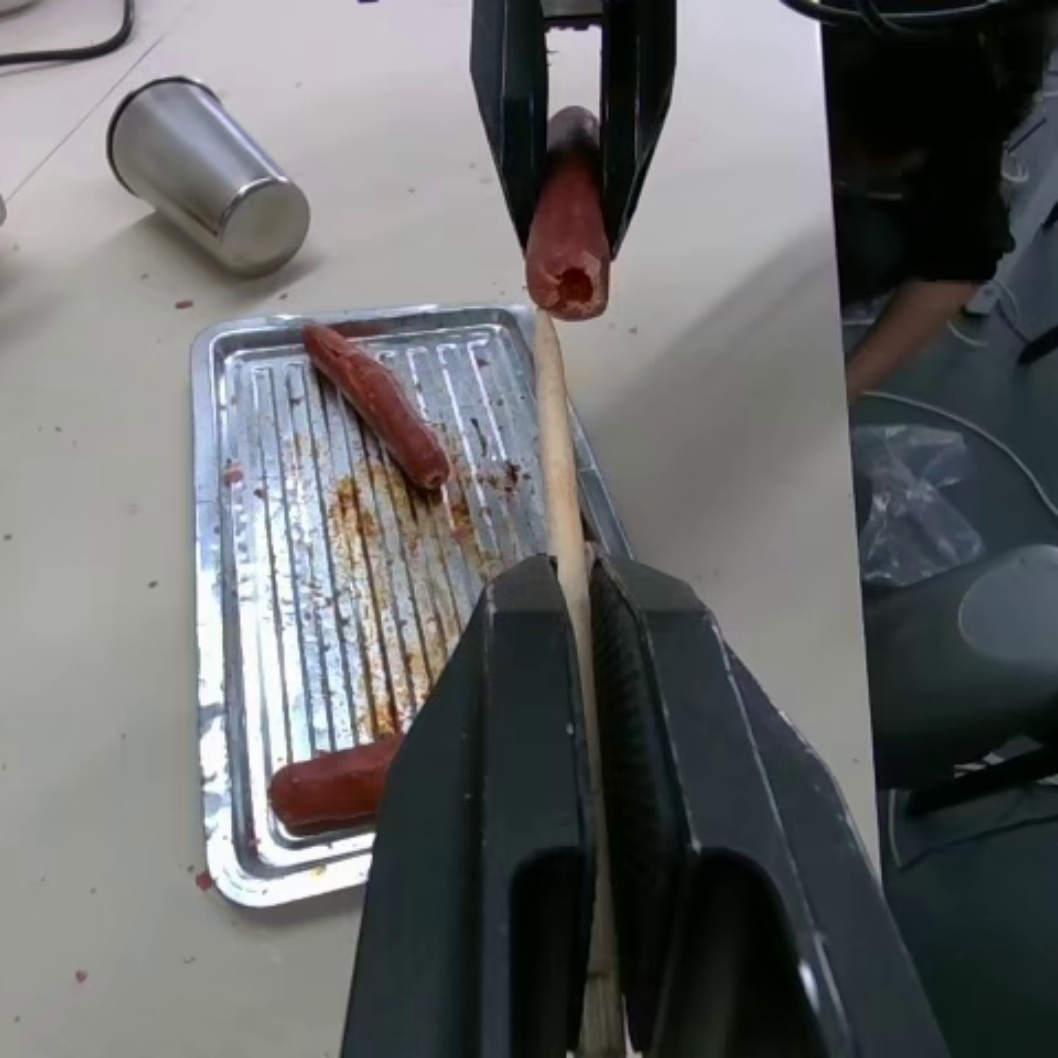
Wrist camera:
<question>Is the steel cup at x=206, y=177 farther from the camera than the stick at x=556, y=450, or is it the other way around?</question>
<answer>steel cup</answer>
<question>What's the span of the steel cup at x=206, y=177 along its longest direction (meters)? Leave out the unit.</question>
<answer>0.101</answer>
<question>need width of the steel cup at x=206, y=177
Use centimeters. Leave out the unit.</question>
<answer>5.2</answer>
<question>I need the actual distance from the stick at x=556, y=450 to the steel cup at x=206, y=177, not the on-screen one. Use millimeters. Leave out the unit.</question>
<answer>302</answer>
